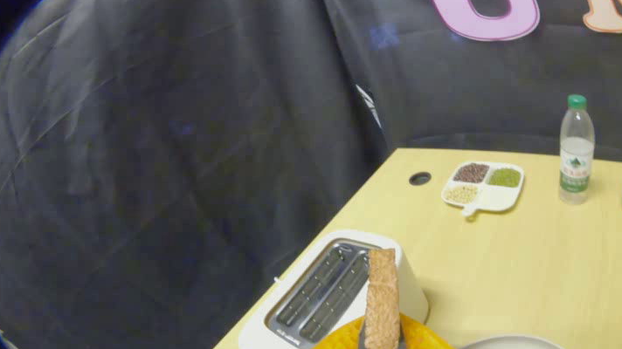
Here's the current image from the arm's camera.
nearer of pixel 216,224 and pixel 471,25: Pixel 471,25
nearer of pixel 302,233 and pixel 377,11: Pixel 377,11
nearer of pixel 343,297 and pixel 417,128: Pixel 343,297
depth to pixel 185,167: 66.4 centimetres
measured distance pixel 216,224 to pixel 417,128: 64.3 centimetres
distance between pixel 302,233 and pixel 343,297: 59.8 centimetres
